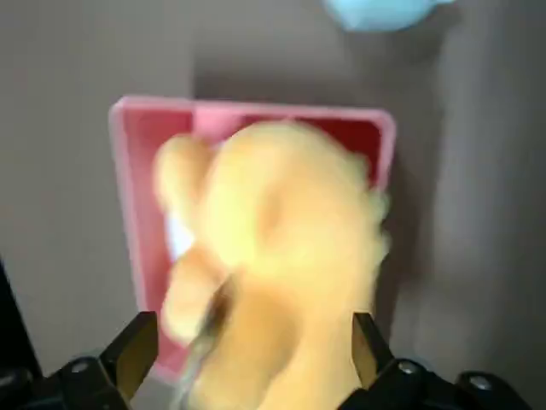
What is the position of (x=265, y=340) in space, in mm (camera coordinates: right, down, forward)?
(-5, 72, 183)

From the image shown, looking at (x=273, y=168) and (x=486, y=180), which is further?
(x=486, y=180)

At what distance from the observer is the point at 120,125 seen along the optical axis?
0.304 metres

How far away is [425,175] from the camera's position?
32.6cm

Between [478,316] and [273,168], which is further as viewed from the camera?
[478,316]

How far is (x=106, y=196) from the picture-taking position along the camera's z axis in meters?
0.505

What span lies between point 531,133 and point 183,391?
336 millimetres

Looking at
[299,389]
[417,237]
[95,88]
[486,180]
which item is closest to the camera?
[299,389]

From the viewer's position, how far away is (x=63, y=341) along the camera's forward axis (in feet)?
2.277

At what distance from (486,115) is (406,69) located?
0.082m

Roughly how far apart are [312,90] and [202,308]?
23.7 cm

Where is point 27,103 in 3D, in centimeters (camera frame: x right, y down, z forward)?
(-38.1, -16.4, 50.7)

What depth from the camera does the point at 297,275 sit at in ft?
0.667

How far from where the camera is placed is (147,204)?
0.346 m

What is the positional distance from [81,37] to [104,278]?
1.236 ft

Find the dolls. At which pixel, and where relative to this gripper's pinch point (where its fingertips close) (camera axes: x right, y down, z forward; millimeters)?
[281,222], offset (13, -43, 54)

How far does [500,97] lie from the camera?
28.3 cm

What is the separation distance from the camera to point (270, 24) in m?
0.336
